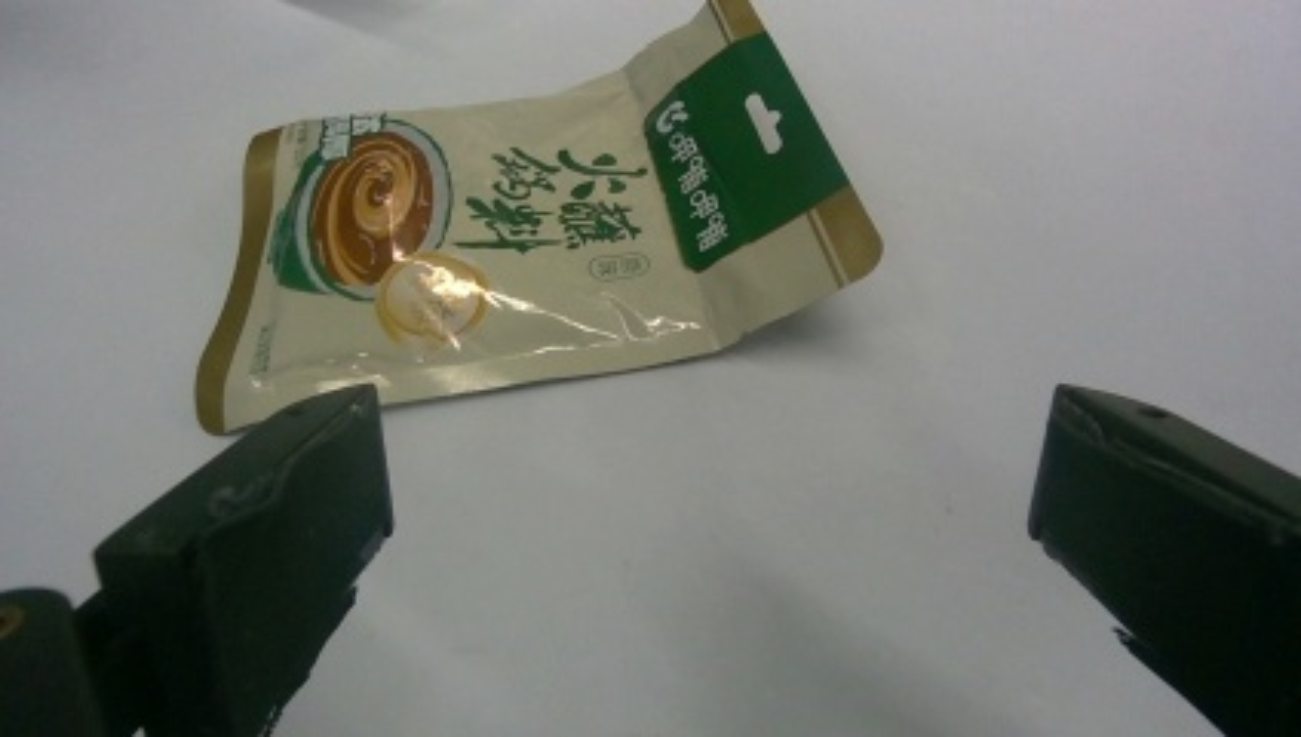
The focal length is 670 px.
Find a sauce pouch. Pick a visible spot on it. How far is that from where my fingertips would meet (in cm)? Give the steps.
Where the fingertips would meet: at (701, 406), depth: about 11.2 cm
Sauce pouch: at (523, 244), depth: about 19.2 cm
Forward = object depth - fingertip depth = 19.2 - 11.2 = 8.0 cm
Right of the fingertips: about -4.5 cm
Down from the fingertips: about -4.2 cm
Total distance = sqrt(forward^2 + right^2 + down^2) = sqrt(8.0^2 + (-4.5)^2 + (-4.2)^2) = 10.1 cm
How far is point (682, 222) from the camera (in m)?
0.201
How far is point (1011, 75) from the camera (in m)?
0.251
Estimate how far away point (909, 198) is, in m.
0.213
